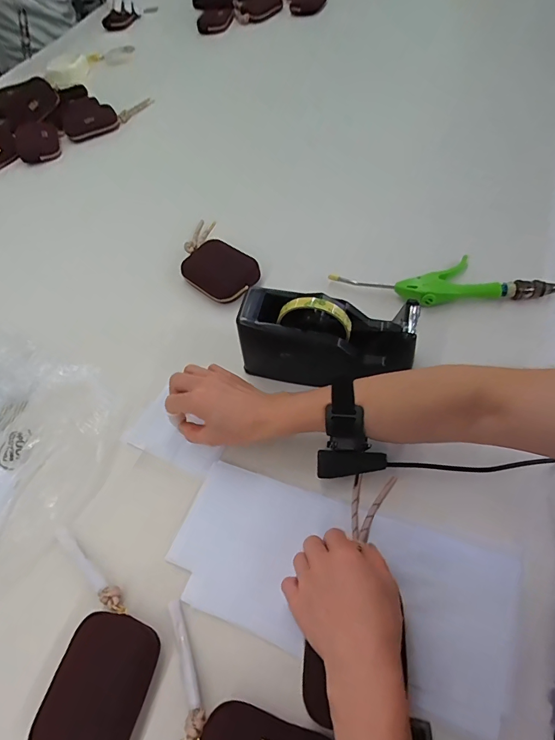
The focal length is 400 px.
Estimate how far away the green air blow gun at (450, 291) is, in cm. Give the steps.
Edges: (329, 276), (554, 291)
Actual size ≈ 30.7 cm
Size in the image = √((554 − 329)² + (291 − 276)²) = 225 px
Distance = focal length × actual size / size in the image = 400 × 30.7 / 225 = 54.6 cm
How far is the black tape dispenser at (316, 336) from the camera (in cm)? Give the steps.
Edges: (237, 333), (415, 349)
Actual size ≈ 20.8 cm
Size in the image = √((415 − 237)² + (349 − 333)²) = 179 px
Distance = focal length × actual size / size in the image = 400 × 20.8 / 179 = 46.5 cm
